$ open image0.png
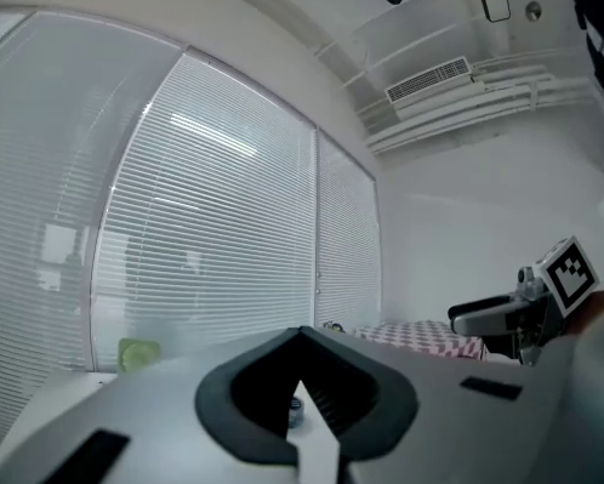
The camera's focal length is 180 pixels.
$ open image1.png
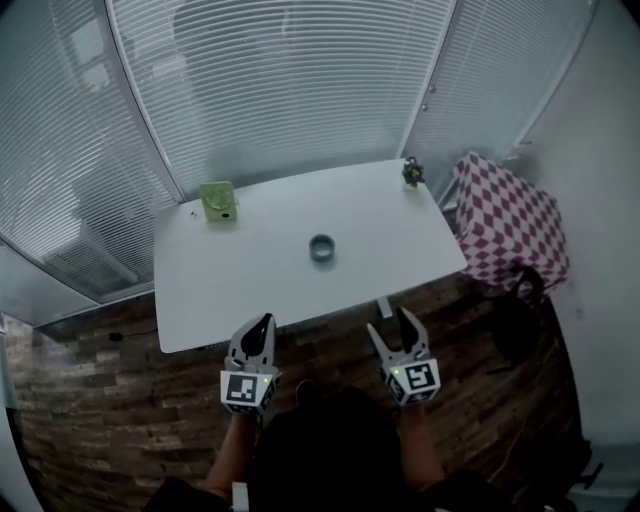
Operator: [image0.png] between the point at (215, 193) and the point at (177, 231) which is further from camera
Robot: point at (215, 193)
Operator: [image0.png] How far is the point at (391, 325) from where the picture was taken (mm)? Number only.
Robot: 1449
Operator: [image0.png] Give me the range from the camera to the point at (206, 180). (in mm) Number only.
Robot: 663
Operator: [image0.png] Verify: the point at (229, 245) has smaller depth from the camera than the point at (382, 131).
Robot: Yes
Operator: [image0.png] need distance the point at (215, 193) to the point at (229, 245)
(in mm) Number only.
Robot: 222
